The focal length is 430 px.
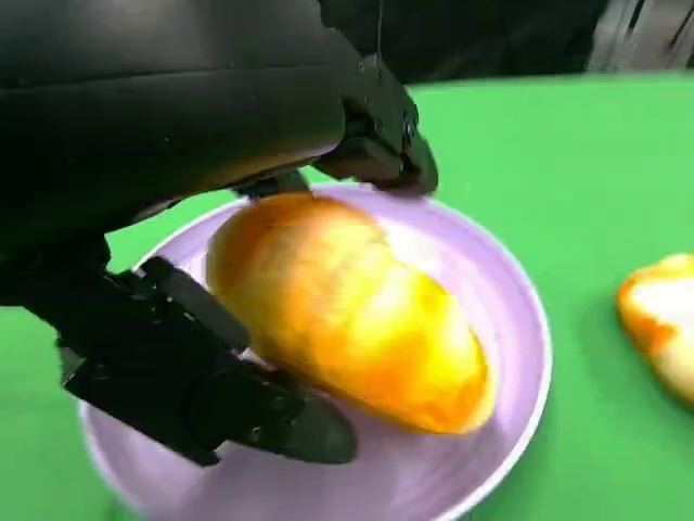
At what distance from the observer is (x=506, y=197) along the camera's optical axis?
293mm

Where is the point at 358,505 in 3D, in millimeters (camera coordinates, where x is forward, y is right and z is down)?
(151, 2, 87)

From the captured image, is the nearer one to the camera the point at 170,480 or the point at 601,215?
the point at 170,480

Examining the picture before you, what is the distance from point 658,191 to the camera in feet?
0.960

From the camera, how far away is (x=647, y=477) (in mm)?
159

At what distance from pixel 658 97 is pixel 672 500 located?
15.54 inches

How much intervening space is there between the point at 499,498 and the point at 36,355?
224 mm

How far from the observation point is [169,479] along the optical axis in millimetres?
162

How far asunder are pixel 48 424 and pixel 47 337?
5.7 centimetres

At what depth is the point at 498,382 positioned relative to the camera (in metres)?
0.183

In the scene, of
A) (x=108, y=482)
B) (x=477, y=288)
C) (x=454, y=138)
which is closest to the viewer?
(x=108, y=482)

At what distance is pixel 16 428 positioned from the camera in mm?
183

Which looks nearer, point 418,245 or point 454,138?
point 418,245

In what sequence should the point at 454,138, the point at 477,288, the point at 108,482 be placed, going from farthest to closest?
1. the point at 454,138
2. the point at 477,288
3. the point at 108,482

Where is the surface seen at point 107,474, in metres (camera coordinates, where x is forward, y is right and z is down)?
(0.152, -0.088, 0.077)

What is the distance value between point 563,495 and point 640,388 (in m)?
0.065

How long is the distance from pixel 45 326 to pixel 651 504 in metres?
0.288

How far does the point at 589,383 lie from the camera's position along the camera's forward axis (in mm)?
188

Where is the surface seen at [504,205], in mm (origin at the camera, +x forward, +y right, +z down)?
(286, 102, -38)

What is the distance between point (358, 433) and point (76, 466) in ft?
0.374

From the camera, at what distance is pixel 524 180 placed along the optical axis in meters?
0.307

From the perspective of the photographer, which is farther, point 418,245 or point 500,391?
point 418,245

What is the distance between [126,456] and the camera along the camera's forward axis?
0.165 meters
